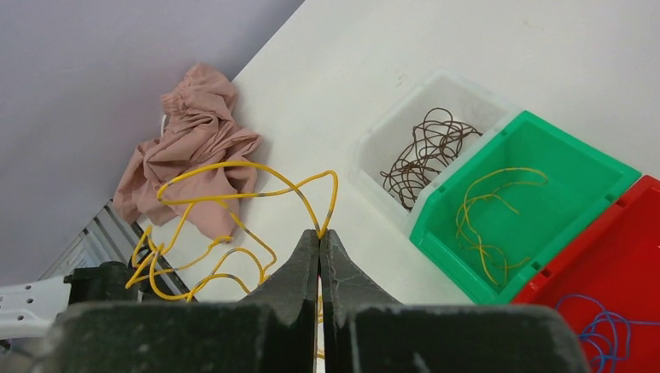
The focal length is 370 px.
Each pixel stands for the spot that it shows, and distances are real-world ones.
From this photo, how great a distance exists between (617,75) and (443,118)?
0.208m

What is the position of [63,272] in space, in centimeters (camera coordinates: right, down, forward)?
(-49.8, 16.1, 67.2)

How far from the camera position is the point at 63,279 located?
41.7cm

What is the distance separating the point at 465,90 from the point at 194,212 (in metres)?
0.410

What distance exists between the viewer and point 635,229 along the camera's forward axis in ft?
1.190

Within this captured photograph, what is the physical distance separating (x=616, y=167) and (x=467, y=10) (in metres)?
0.376

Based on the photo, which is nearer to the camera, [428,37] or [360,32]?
[428,37]

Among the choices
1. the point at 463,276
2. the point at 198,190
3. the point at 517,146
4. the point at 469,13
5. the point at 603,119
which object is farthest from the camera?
the point at 469,13

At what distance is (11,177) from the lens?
593mm

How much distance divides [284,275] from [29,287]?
1.514 feet

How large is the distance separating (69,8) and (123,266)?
406mm

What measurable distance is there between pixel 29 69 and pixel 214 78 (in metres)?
0.280

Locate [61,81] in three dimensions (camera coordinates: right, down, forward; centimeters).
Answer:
(-43.2, -16.9, 58.5)

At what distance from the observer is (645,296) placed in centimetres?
34.2

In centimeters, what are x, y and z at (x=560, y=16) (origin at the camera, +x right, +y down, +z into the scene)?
(32.5, -23.9, 52.6)

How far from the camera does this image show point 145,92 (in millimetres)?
685

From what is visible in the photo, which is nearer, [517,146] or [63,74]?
[517,146]

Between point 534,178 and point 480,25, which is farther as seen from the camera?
point 480,25

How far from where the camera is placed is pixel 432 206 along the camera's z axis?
0.386 metres

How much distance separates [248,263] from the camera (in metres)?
0.530

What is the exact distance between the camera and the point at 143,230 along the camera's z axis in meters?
0.643

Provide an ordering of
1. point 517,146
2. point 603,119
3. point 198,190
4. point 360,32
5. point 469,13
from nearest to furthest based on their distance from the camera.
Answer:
point 517,146, point 603,119, point 198,190, point 469,13, point 360,32

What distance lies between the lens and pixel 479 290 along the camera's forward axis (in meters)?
0.363
